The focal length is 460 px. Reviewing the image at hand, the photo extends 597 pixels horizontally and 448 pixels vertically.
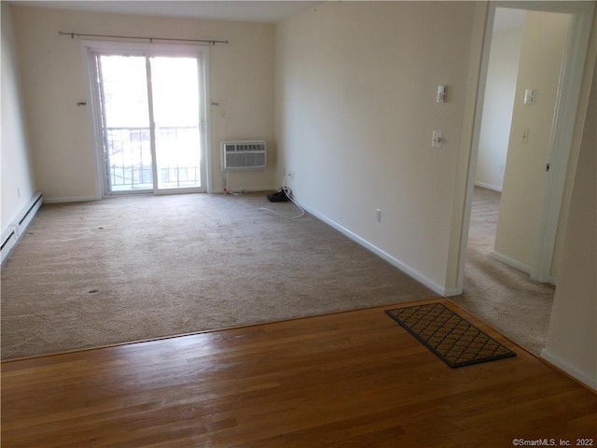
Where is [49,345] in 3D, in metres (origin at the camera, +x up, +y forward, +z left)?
(-0.70, 2.64, 1.43)

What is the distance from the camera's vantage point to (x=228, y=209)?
598 centimetres

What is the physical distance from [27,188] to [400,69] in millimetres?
4511

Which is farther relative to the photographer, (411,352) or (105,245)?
(105,245)

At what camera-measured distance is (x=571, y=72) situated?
3332 mm

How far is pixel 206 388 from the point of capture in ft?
7.46

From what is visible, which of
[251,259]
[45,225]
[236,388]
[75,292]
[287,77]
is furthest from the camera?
[287,77]

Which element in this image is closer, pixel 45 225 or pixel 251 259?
pixel 251 259

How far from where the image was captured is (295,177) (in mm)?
6457

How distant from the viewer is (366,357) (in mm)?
2582

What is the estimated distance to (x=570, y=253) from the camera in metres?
2.38

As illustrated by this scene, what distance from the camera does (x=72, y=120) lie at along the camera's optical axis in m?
6.05

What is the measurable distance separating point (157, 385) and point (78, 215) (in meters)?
3.91

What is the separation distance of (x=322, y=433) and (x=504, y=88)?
691cm

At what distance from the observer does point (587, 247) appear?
90.7 inches

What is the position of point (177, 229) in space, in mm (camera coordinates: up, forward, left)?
(-56, 5051, 1330)

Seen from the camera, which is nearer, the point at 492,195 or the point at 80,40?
the point at 80,40

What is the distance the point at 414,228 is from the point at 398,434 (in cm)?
205

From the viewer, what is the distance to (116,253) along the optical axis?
13.8 feet

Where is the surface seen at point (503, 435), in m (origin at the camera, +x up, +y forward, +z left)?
(-0.91, 1.98, -0.89)

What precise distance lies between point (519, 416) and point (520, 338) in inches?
32.5

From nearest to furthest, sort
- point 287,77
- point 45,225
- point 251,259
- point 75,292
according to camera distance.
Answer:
1. point 75,292
2. point 251,259
3. point 45,225
4. point 287,77

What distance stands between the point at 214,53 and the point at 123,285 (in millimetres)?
4145
